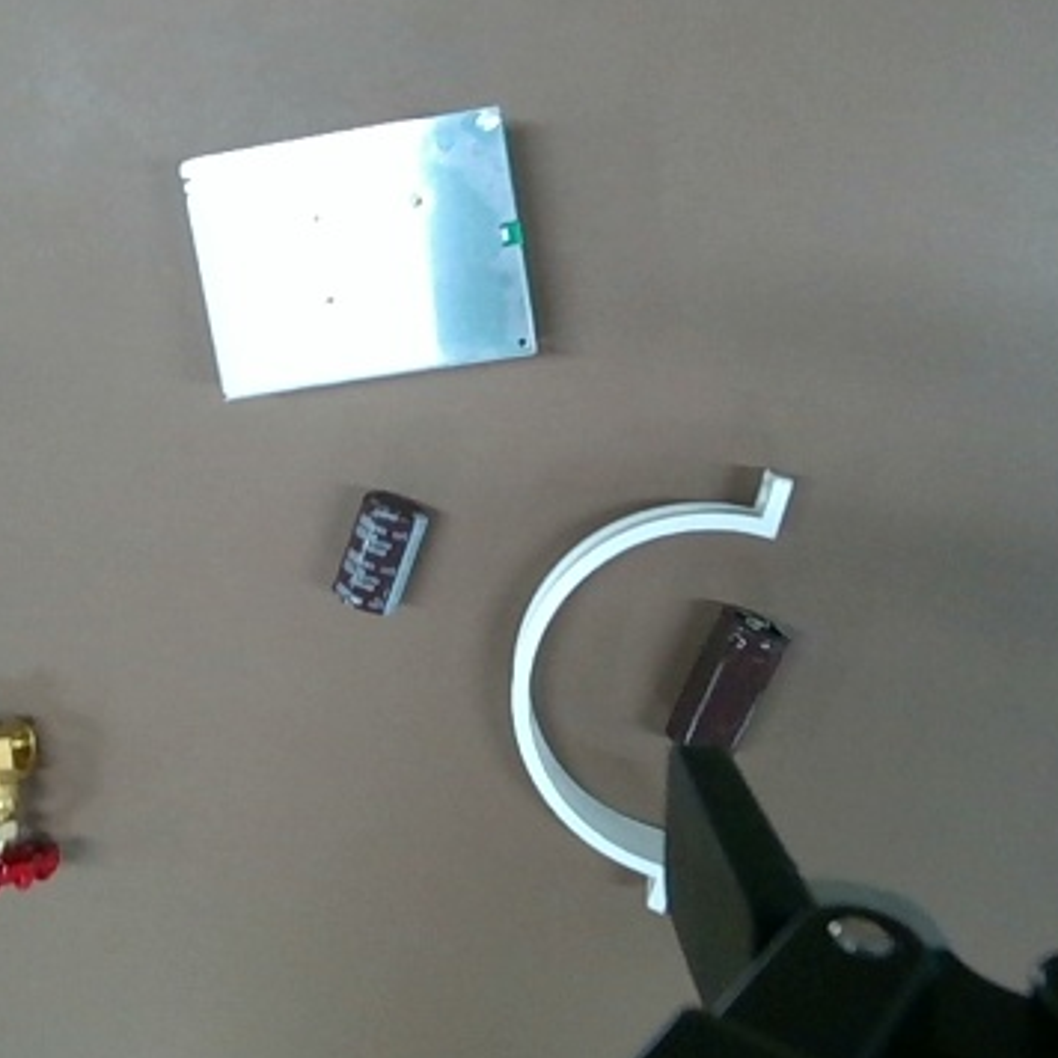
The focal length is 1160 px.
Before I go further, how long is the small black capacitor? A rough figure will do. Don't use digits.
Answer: Five centimetres.
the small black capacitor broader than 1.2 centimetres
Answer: Yep.
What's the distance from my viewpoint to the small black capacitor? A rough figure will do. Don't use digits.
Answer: Forty-nine centimetres.
